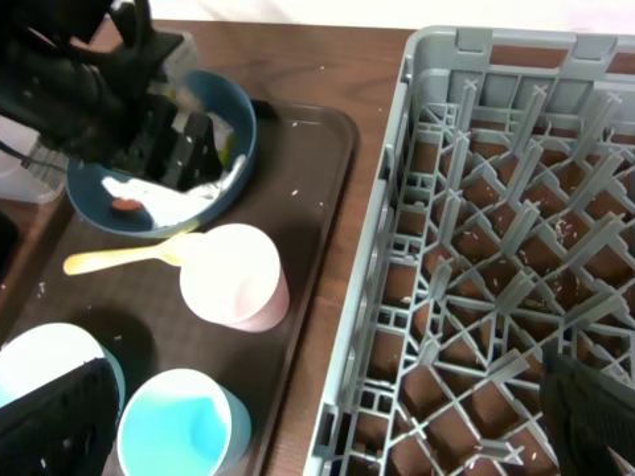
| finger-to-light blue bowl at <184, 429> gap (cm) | 29.5 |
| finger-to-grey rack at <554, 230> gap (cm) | 34.3 |
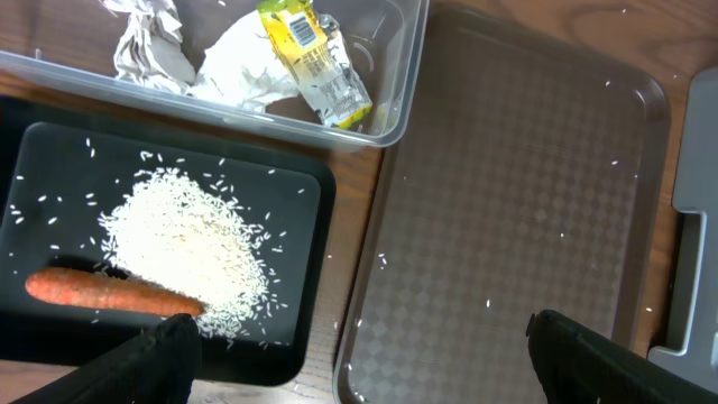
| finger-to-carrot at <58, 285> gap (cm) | 30.1 |
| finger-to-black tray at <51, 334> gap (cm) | 33.2 |
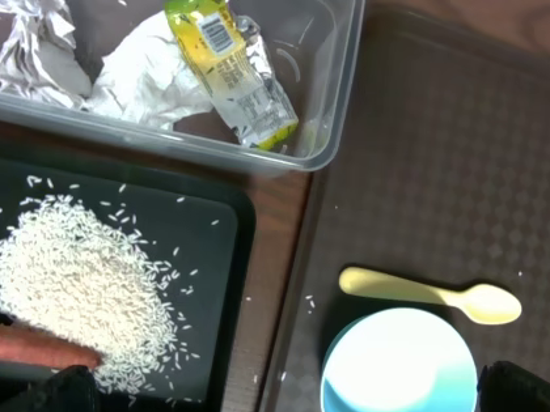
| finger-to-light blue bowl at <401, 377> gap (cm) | 28.3 |
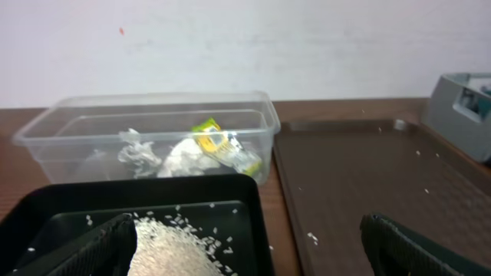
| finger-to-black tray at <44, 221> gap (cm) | 32.9 |
